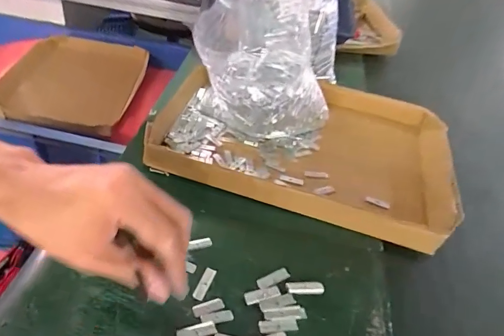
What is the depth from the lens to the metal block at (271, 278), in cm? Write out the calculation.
Edges: (257, 286), (288, 271)
Physical size across the view ≈ 2.9 cm
Size in the image = √((288 − 257)² + (286 − 271)²) = 34 px
Focal length ≈ 380 px
Distance from the camera = focal length × physical size / size in the image = 380 × 2.9 / 34 = 32.4 cm
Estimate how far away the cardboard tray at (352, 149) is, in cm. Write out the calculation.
Edges: (147, 123), (462, 220)
Physical size across the view ≈ 39.3 cm
Size in the image = √((462 − 147)² + (220 − 123)²) = 330 px
Distance from the camera = focal length × physical size / size in the image = 380 × 39.3 / 330 = 45.3 cm
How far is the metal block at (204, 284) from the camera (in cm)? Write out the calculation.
Edges: (212, 269), (196, 299)
Physical size across the view ≈ 2.9 cm
Size in the image = √((212 − 196)² + (299 − 269)²) = 34 px
Distance from the camera = focal length × physical size / size in the image = 380 × 2.9 / 34 = 32.4 cm
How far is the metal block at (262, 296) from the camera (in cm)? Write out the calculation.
Edges: (244, 299), (280, 290)
Physical size across the view ≈ 3.0 cm
Size in the image = √((280 − 244)² + (299 − 290)²) = 37 px
Distance from the camera = focal length × physical size / size in the image = 380 × 3.0 / 37 = 30.8 cm
